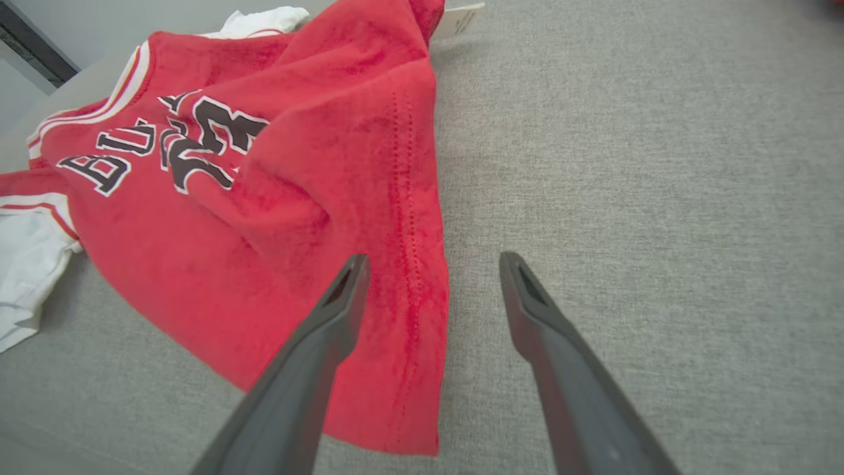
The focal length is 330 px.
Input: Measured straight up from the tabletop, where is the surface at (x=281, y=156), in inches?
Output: 1.6 inches
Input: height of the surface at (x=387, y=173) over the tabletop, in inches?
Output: 1.3 inches
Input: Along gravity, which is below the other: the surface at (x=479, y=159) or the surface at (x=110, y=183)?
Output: the surface at (x=479, y=159)
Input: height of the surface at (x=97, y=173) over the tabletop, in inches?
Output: 0.9 inches
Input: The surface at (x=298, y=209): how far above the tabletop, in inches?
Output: 1.0 inches
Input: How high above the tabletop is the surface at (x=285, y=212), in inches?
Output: 1.0 inches
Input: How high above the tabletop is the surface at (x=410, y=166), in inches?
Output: 1.3 inches
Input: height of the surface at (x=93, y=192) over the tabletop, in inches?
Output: 0.8 inches
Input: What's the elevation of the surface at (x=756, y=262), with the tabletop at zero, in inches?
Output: 0.0 inches
